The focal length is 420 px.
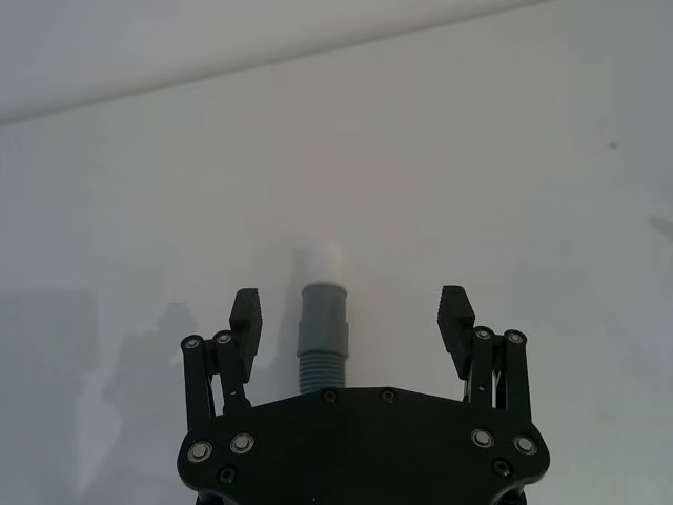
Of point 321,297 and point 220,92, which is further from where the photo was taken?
point 220,92

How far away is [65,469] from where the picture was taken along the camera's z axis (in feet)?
0.67

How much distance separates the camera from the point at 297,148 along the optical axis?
29.9 cm

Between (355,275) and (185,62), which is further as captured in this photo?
(185,62)

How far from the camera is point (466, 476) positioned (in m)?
0.09

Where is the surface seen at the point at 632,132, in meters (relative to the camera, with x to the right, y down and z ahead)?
(0.217, -0.084, 0.302)

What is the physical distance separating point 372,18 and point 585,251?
24.9 cm

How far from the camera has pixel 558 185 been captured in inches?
10.98

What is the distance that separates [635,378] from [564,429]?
0.05 meters

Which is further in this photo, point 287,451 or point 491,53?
point 491,53

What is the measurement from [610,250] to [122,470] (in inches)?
11.90

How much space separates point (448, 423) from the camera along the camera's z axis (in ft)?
0.34

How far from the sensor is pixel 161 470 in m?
0.21

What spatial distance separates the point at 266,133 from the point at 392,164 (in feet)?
0.32

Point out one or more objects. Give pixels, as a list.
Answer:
- ribbed band [321,370]

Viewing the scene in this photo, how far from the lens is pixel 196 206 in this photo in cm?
27.3

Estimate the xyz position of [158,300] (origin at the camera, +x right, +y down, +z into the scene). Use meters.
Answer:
(-0.106, 0.032, 0.242)

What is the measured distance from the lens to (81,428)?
8.43 inches
